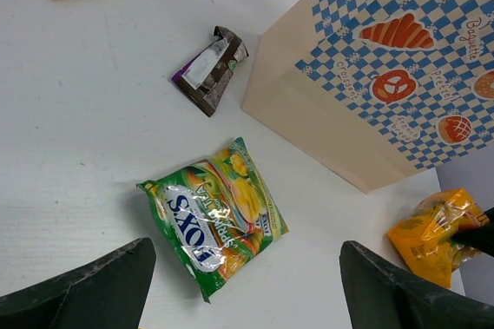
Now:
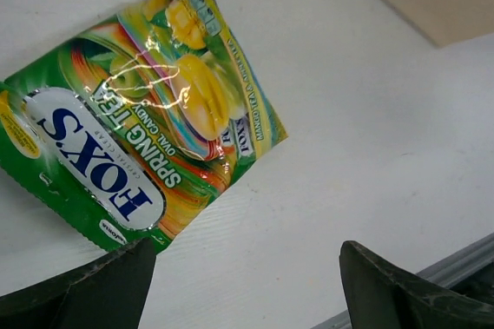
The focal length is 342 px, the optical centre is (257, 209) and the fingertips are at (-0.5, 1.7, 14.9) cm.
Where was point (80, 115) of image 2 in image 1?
[189, 199]
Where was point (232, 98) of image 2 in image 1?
[260, 202]
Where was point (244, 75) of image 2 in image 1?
[265, 192]
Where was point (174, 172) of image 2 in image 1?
[229, 238]
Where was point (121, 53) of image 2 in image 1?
[209, 173]
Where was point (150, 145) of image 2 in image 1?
[219, 220]
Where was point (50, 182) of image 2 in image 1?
[167, 234]
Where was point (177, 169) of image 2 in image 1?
[231, 237]
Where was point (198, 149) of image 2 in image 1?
[243, 226]
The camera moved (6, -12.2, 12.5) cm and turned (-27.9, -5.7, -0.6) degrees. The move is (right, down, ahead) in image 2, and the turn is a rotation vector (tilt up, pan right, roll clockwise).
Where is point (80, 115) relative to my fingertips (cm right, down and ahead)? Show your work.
In image 1: (189, 199)
Lens distortion: small
Without the rotation = (189, 199) rotated by (27.9, 5.7, 0.6) degrees = (218, 16)
Disparity in x = 218 - 80 = 138 px
Pixels from centre = 218 - 257 = -39 px
Depth = (focal length * move right - pixels from centre * move ahead) / disparity = (342 * 6 - (-39) * 12.5) / 138 = (2052 - (-487.5)) / 138 = 2539.5 / 138 = 18.4 cm
Right of the camera = (x - centre x) * depth / focal length = (80 - 257) * 18.4 / 342 = -9.5 cm
Down from the camera = (y - centre y) * depth / focal length = (115 - 209) * 18.4 / 342 = -5.1 cm
Offset = (right, down, depth) - fingertips = (-9.5, -5.1, 18.4) - (-0.5, 1.7, 14.9) = (-9.0, -6.8, 3.5) cm
Between the fingers? no
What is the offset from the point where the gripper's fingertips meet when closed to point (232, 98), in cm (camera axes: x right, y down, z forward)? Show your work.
In image 1: (260, 202)
Lens distortion: small
Without the rotation = (260, 202) rotated by (27.9, 5.7, 0.6) degrees = (299, 18)
Disparity in y = 18 - 98 = -80 px
Pixels from centre = 18 - 209 = -191 px
Depth = (focal length * move down - pixels from centre * move ahead) / disparity = (342 * (-12.2) - (-191) * 12.5) / (-80) = (-4172.4 - (-2387.5)) / (-80) = -1784.9 / (-80) = 22.3 cm
Right of the camera = (x - centre x) * depth / focal length = (232 - 257) * 22.3 / 342 = -1.6 cm
Down from the camera = (y - centre y) * depth / focal length = (98 - 209) * 22.3 / 342 = -7.2 cm
Offset = (right, down, depth) - fingertips = (-1.6, -7.2, 22.3) - (-0.5, 1.7, 14.9) = (-1.1, -8.9, 7.4) cm
Between the fingers? no
